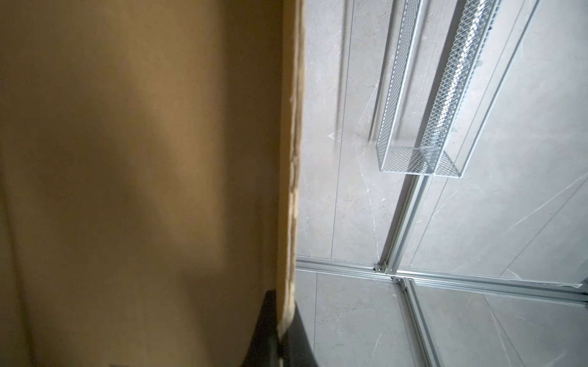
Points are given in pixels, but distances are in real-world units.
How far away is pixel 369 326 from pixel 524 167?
1.710 ft

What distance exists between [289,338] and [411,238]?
2.220ft

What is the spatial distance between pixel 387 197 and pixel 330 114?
0.870ft

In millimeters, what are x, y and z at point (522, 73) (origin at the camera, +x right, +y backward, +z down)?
(428, -366, -184)

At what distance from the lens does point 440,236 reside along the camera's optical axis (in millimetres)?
591

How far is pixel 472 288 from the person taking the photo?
25.57 inches

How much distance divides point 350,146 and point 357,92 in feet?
0.366

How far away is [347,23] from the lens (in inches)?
14.37

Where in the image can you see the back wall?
(143, 159)

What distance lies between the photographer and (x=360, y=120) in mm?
450

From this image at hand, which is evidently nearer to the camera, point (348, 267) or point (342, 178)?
point (342, 178)

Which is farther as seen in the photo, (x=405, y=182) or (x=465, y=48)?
(x=405, y=182)

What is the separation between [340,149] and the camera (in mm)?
495

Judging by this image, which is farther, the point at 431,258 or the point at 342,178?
the point at 431,258

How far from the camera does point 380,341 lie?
22.15 inches

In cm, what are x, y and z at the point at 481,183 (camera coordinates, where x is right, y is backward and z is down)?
(47.4, -48.6, -0.2)

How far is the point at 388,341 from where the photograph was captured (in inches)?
22.10

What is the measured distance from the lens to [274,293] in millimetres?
88
